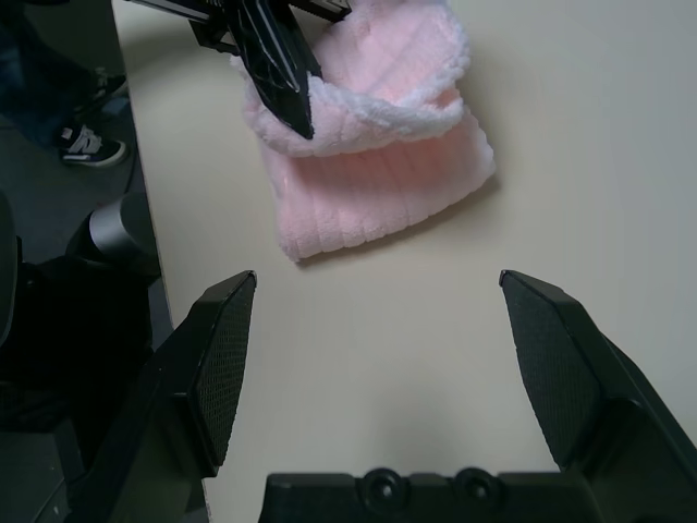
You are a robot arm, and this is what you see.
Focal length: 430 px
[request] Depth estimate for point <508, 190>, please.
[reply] 0.273 meters.
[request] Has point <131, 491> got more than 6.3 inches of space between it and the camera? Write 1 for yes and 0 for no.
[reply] 0
